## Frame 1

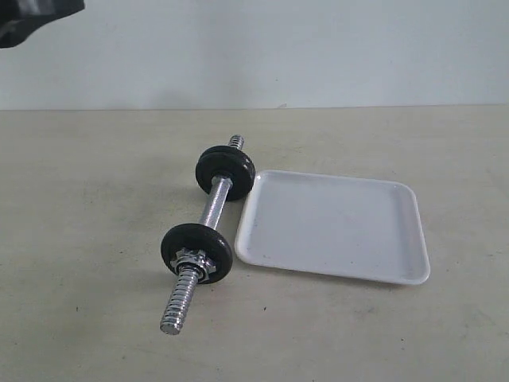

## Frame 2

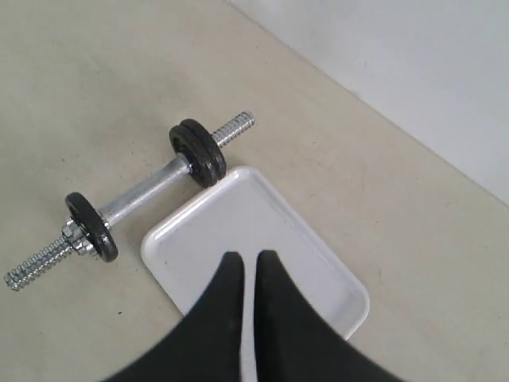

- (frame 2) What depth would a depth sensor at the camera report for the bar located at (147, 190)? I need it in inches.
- 19.4 in.
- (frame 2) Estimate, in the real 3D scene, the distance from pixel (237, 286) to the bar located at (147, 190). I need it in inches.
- 16.6 in.
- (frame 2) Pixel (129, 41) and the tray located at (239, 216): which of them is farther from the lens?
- Pixel (129, 41).
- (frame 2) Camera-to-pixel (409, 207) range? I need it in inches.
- 22.9 in.
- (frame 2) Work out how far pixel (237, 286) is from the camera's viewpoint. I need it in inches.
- 3.7 in.
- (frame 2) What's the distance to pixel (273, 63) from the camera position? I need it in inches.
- 26.1 in.
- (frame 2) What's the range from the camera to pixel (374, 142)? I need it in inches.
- 24.5 in.
